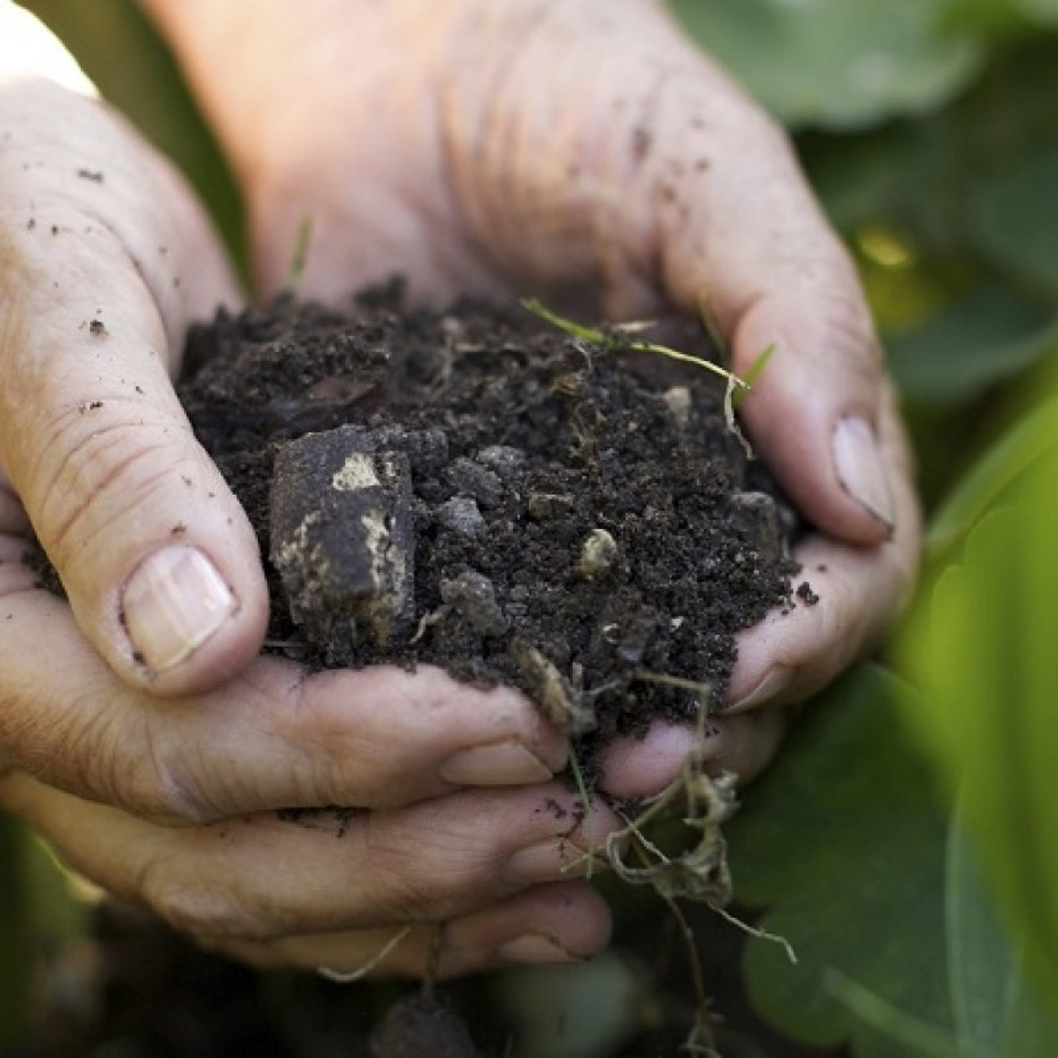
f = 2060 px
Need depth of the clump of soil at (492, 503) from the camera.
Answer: The distance from the camera to the clump of soil at (492, 503) comes out to 293 millimetres.
